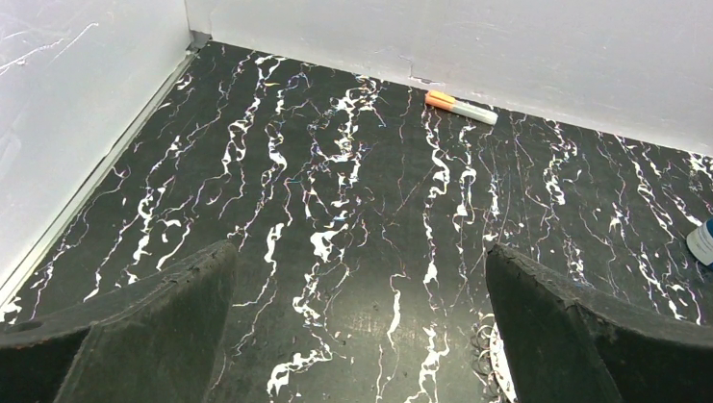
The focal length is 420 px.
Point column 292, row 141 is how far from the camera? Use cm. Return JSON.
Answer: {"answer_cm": 55.9}
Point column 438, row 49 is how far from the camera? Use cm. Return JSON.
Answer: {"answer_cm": 66.4}
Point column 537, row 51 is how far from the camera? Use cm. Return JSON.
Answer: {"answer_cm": 64.1}
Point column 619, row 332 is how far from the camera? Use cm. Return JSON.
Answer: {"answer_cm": 7.2}
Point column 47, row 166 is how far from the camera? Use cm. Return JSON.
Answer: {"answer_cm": 43.8}
